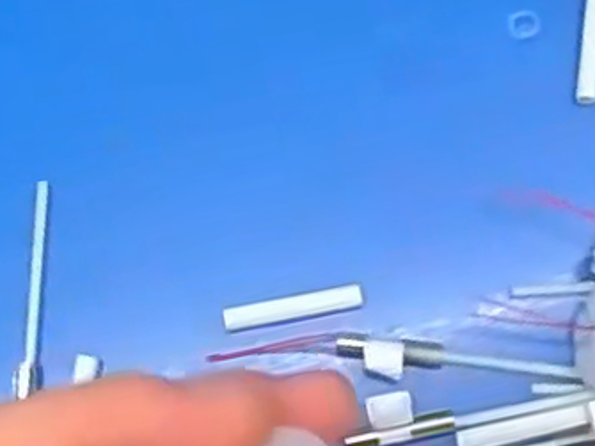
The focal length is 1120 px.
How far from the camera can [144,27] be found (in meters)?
0.271

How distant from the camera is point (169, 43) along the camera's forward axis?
10.68 inches

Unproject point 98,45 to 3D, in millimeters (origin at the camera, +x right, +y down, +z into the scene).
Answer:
(-48, -43, 269)

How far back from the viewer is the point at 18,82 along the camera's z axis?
0.264 m

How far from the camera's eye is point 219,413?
13.6 cm

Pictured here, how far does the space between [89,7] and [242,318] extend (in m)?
0.085

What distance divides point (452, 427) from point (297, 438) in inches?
4.03

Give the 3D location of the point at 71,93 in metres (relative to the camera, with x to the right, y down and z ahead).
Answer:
(-0.053, -0.031, 0.267)

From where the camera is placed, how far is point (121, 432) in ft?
0.450

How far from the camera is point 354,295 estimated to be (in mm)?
245

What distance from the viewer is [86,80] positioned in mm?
268

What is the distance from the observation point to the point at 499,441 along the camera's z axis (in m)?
0.236

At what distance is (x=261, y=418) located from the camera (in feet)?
0.453

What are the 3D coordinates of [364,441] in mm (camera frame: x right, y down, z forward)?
(14, 46, 237)
